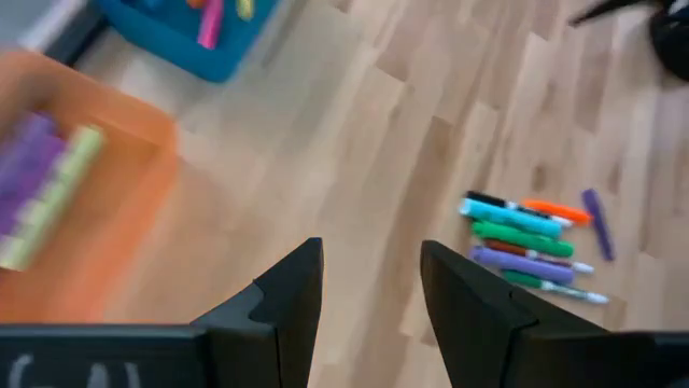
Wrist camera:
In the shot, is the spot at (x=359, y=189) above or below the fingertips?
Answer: above
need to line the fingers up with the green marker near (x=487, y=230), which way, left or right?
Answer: right
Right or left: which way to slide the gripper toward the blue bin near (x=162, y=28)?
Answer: left
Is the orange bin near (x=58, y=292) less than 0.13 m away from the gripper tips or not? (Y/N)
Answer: N
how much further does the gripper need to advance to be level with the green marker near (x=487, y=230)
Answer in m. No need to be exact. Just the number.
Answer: 0.23
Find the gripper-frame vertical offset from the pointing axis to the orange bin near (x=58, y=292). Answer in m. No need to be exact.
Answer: 0.10 down
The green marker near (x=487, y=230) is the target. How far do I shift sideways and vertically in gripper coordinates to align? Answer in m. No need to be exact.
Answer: 0.13 right; 0.10 down
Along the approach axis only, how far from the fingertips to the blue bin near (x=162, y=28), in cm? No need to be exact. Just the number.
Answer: 20
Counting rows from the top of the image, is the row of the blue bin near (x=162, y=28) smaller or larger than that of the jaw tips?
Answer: smaller
